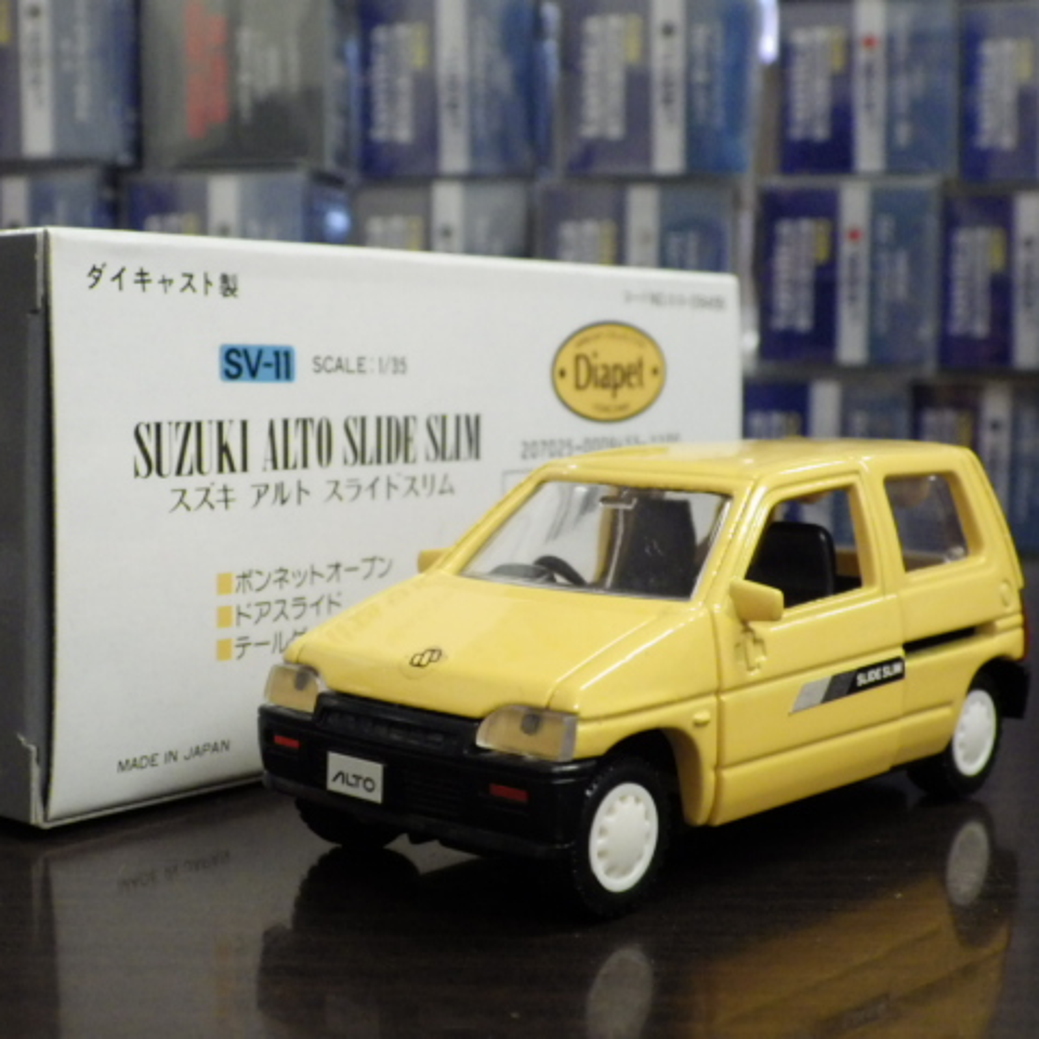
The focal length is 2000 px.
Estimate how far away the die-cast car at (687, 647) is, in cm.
21.8
